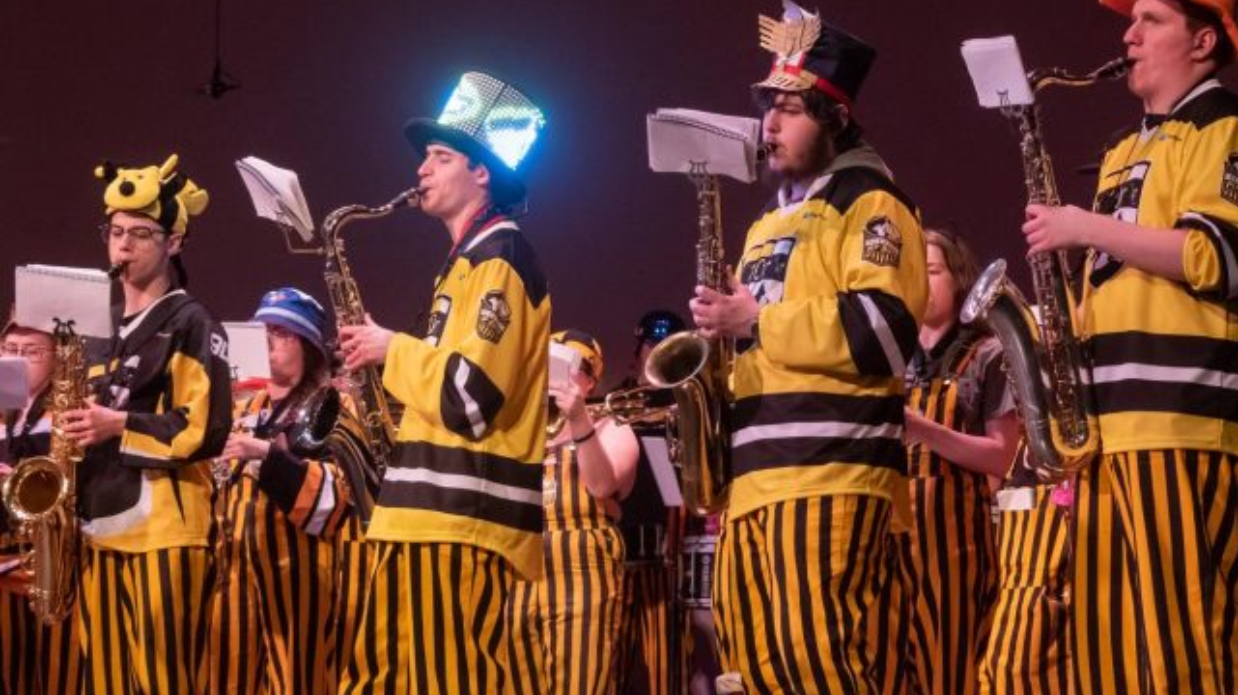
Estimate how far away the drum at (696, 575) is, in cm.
851.6
